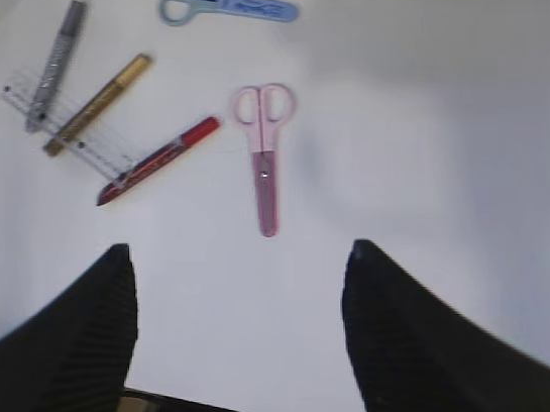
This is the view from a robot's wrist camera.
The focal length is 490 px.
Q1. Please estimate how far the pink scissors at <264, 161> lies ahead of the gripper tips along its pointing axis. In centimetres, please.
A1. 26.3

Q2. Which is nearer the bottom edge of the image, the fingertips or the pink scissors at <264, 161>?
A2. the fingertips

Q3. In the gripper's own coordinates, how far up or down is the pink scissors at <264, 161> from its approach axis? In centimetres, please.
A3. down 10.0

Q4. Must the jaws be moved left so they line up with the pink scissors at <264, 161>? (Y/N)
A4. N

